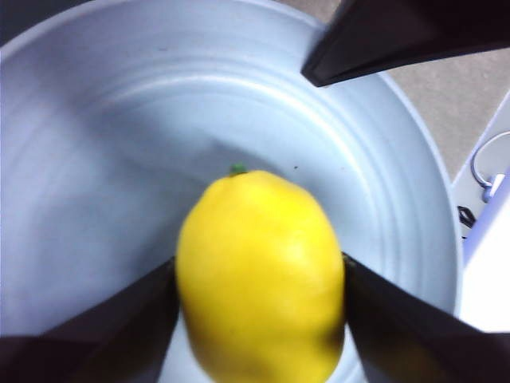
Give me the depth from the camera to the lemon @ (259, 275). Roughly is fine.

Roughly 4 inches.

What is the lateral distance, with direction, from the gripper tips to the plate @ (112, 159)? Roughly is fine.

Best guess: 3 inches to the left.

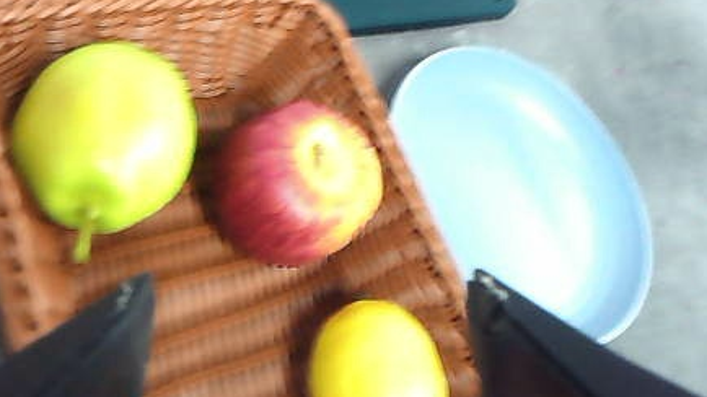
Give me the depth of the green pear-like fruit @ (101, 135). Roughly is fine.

Roughly 11 inches.

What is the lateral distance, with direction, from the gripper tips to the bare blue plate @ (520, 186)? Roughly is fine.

Best guess: 5 inches to the right.

